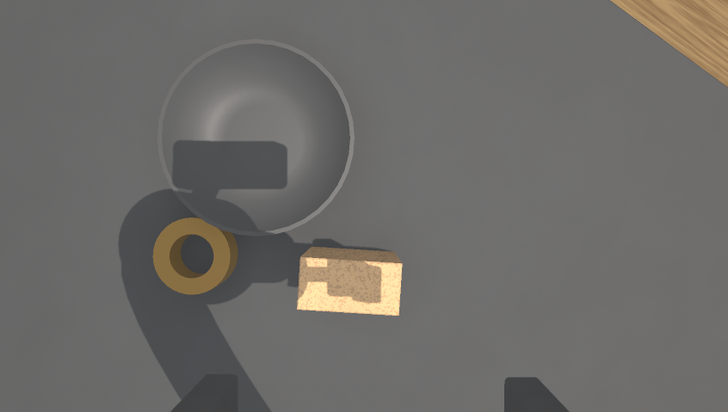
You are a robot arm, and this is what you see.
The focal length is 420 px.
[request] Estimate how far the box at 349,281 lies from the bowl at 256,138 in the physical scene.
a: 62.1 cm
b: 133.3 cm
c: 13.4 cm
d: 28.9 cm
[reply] c
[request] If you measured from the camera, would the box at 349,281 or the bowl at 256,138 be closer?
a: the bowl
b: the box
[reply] b
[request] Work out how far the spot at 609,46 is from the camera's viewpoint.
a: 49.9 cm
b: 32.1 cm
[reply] b
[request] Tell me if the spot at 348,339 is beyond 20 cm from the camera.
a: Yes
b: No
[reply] a
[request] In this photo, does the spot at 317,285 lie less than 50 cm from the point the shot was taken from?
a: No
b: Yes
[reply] b
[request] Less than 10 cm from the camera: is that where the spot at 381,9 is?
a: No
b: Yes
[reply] a
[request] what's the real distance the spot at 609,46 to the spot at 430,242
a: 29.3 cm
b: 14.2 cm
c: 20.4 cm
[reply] c
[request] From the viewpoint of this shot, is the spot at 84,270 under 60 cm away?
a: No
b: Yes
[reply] b
